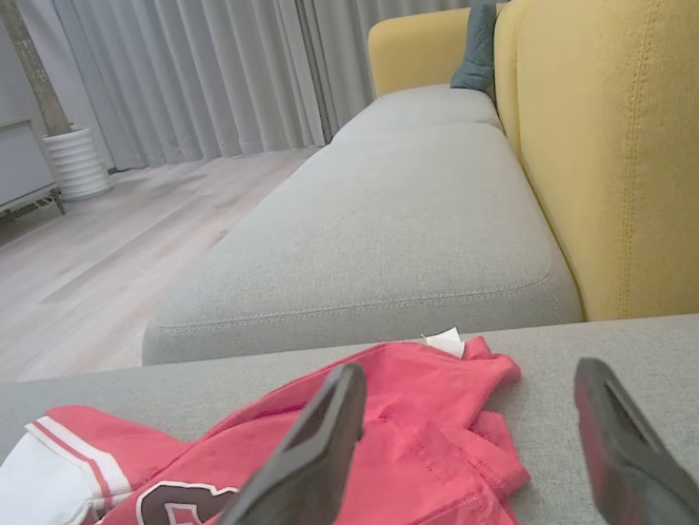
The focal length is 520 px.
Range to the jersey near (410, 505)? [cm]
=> about 23.3 cm
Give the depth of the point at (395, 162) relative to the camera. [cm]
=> about 113.3 cm
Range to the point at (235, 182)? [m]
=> about 3.153 m
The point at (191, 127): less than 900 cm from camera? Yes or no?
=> yes
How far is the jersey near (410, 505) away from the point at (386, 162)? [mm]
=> about 970 mm
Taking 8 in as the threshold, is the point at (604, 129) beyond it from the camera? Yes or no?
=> yes
